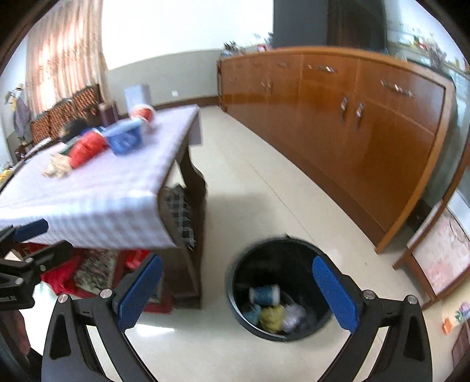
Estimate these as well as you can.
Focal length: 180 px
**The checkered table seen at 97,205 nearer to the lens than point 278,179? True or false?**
True

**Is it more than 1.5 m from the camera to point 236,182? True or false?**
False

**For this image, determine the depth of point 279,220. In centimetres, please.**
The camera is 76.8 cm from point 279,220.

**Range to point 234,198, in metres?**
About 0.885 m from the camera.

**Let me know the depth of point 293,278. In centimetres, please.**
The depth is 46.7 cm.

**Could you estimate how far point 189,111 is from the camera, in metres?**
It's 0.513 m away.

